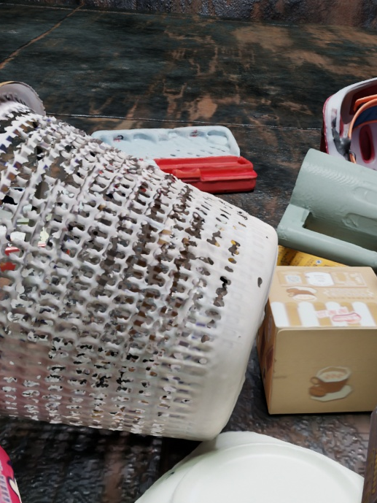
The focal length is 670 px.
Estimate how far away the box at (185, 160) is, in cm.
90.0
